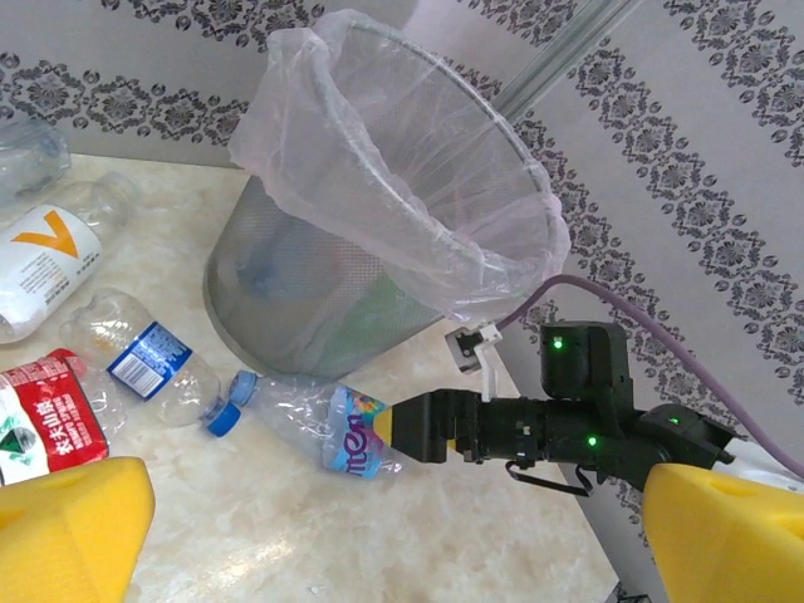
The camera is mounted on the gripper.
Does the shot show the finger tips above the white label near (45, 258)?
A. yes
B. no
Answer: B
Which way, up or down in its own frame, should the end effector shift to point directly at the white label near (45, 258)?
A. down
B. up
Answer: A
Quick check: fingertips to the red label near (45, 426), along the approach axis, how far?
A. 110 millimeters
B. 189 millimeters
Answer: B
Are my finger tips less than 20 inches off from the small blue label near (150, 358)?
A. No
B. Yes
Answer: B
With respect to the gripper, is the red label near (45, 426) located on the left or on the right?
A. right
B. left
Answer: B
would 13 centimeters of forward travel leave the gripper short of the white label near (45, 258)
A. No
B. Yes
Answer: B
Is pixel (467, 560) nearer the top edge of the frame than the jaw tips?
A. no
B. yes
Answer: A
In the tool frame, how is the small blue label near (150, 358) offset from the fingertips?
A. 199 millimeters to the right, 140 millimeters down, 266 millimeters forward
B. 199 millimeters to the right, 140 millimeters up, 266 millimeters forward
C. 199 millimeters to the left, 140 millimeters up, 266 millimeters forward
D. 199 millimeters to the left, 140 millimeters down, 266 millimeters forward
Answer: D
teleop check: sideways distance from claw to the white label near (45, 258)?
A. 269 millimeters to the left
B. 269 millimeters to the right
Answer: A
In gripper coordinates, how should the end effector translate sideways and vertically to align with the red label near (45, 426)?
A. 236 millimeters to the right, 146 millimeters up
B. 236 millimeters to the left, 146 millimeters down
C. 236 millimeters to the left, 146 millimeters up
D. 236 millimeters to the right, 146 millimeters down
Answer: B
